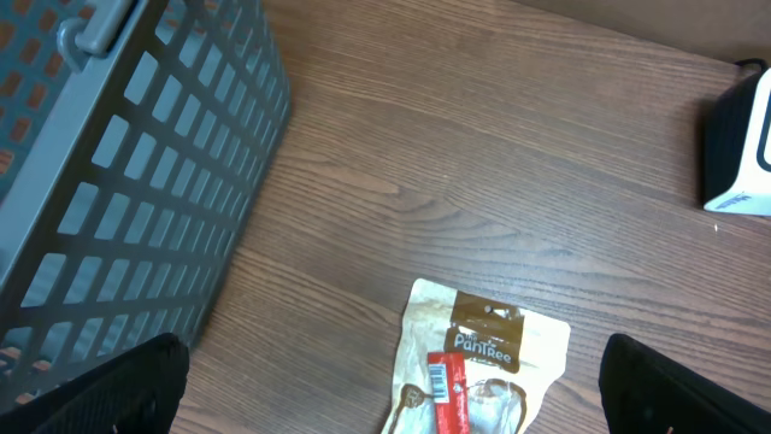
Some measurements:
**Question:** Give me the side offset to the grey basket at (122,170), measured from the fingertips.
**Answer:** left: 137 millimetres

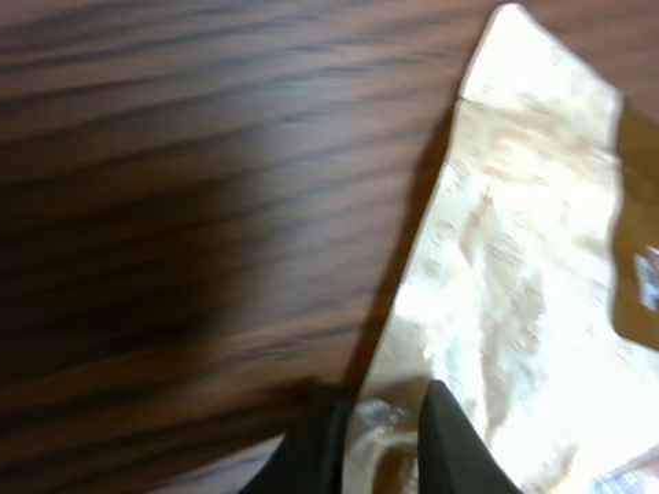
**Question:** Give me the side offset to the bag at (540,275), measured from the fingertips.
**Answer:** right: 37 millimetres

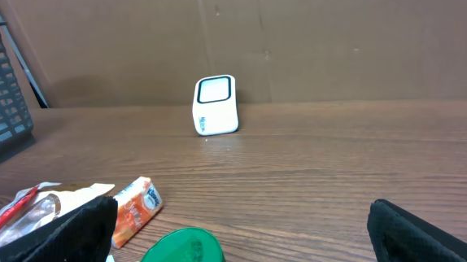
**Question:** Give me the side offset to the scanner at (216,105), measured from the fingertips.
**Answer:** left: 57 millimetres

